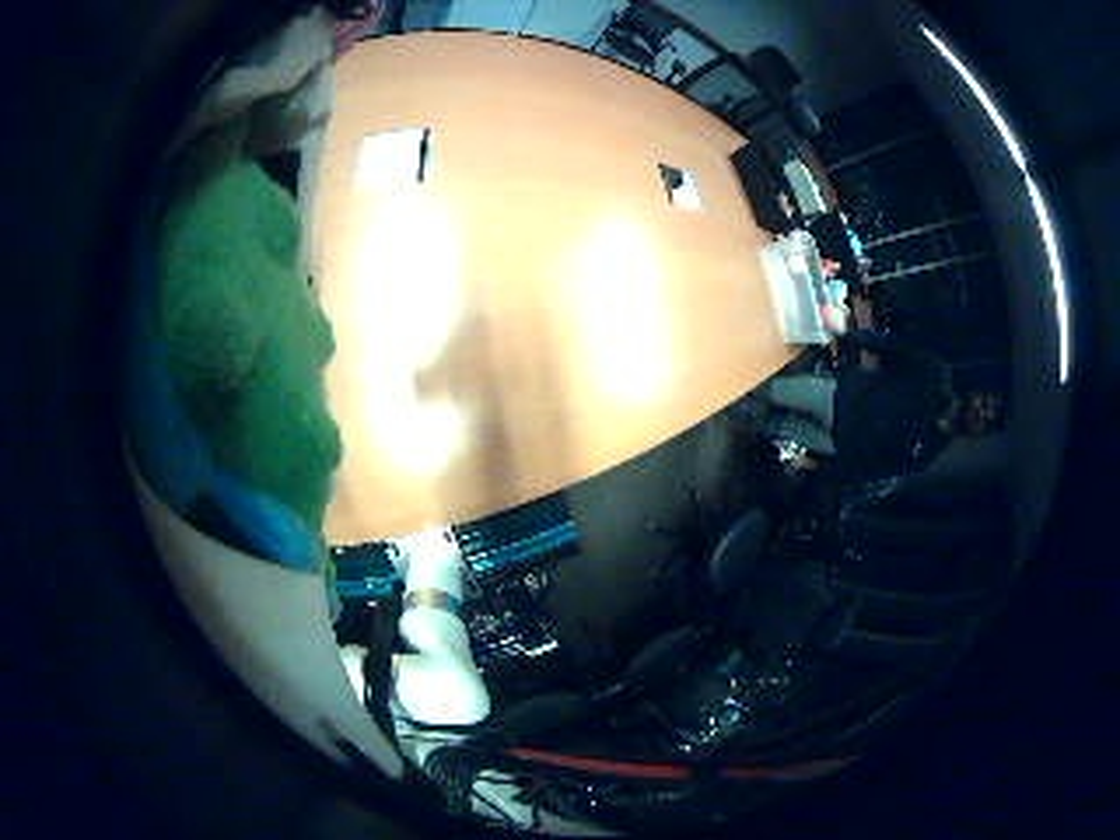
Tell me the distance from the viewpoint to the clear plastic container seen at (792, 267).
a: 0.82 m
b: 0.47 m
a

